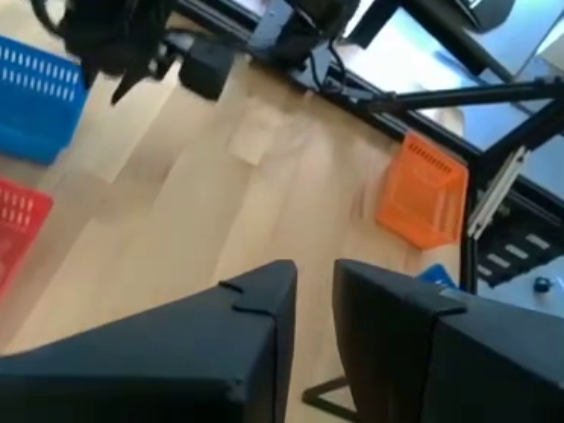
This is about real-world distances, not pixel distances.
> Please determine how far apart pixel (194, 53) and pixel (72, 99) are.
It comes to 203 millimetres.
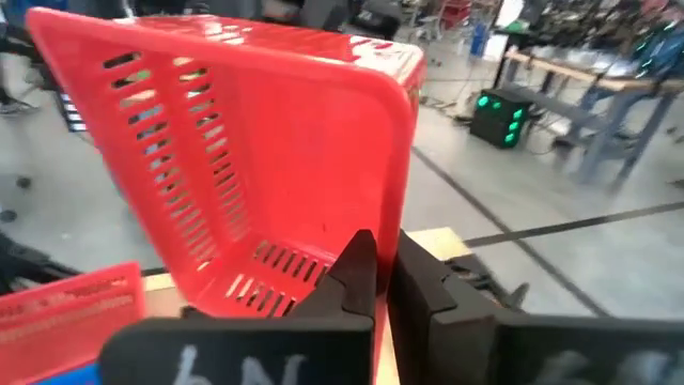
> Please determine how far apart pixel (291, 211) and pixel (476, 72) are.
It comes to 5389 millimetres.
